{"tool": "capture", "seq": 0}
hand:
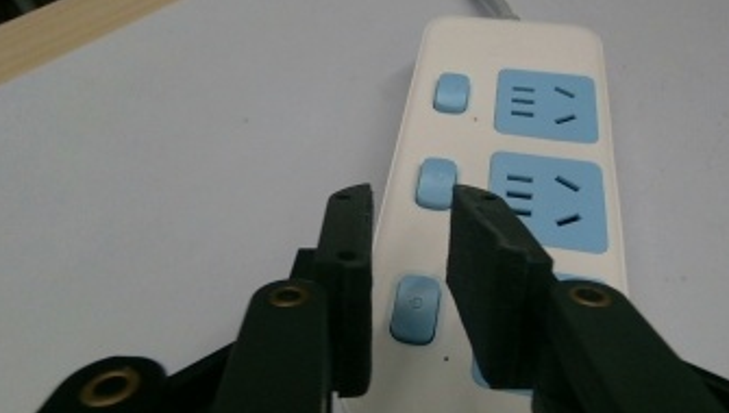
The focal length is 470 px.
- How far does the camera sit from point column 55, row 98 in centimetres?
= 23.0
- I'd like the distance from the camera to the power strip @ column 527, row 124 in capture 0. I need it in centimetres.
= 16.0
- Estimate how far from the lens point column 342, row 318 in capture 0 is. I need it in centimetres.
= 7.8
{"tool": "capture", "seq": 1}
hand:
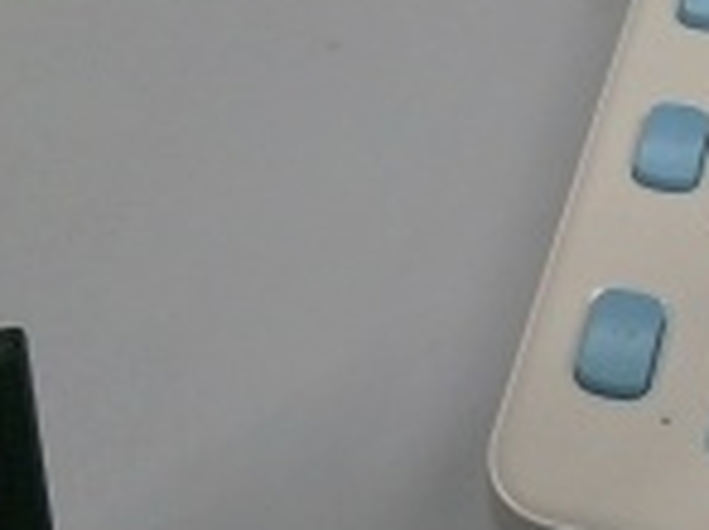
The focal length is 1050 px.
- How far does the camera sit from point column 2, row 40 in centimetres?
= 28.5
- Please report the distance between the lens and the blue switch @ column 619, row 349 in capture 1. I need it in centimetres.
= 15.9
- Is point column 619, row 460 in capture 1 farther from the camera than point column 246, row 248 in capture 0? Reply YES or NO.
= NO
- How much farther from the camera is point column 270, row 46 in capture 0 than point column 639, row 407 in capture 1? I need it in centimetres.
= 9.0
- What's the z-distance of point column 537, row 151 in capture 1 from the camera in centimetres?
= 22.9
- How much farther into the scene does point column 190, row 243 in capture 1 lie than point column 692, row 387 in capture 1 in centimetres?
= 7.7
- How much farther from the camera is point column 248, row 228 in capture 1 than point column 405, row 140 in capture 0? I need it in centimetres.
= 6.9
